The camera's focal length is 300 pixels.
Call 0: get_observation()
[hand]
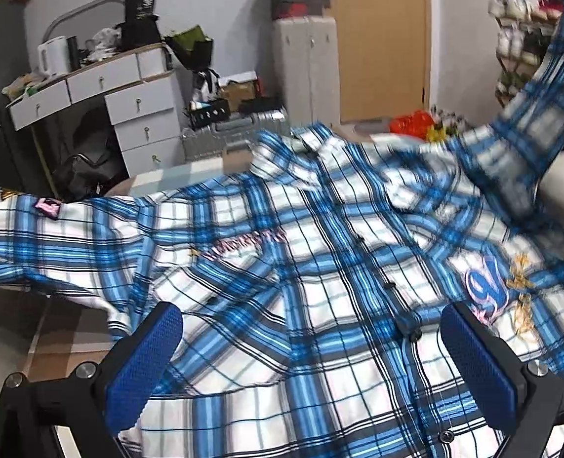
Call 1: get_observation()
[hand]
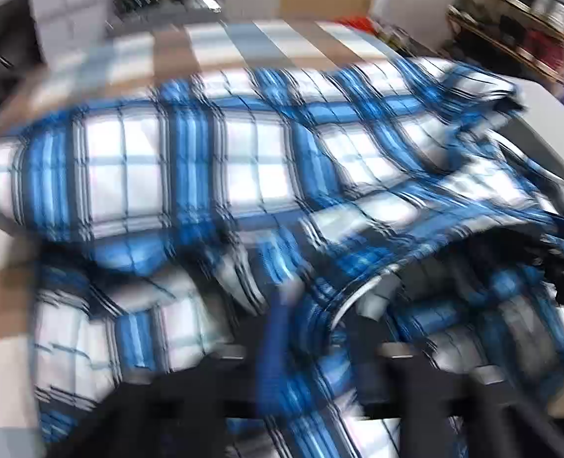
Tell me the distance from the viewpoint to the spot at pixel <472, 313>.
About 179 mm
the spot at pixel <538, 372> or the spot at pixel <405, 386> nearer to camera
The spot at pixel <405, 386>
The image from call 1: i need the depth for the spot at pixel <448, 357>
About 165 mm
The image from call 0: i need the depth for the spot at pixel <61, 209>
About 265 mm
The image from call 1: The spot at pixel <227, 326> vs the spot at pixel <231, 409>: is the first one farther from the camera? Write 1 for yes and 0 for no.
1
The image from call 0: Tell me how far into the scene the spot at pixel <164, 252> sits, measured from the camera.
About 346 mm
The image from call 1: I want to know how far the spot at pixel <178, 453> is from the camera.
About 45 mm
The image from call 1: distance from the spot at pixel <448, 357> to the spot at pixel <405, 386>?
About 140 mm
